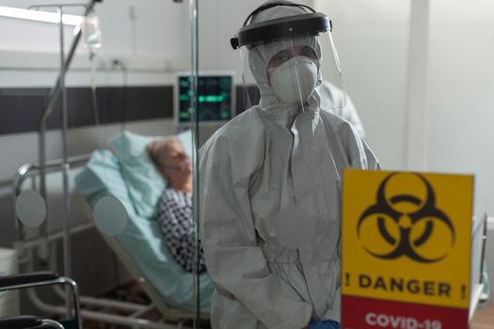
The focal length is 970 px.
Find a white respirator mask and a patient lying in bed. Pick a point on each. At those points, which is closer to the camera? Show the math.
White respirator mask: pixel (294, 80), depth: about 294.2 cm
Patient lying in bed: pixel (176, 201), depth: about 460.8 cm
Depths: 294.2 < 460.8
Answer: white respirator mask
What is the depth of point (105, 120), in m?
4.358
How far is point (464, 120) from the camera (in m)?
3.340
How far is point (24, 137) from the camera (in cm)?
411.5
